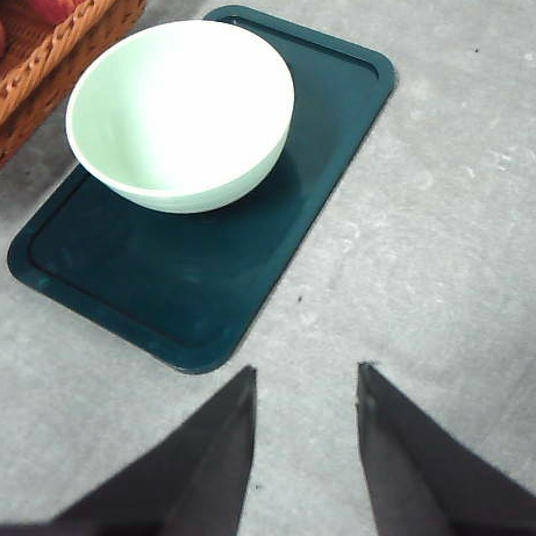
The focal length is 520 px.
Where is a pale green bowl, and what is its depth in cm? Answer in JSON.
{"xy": [179, 111], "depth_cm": 35.7}
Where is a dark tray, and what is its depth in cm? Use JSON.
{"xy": [202, 286], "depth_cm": 32.2}
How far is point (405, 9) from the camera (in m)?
0.423
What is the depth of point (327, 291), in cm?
32.0
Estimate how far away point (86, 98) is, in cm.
31.5
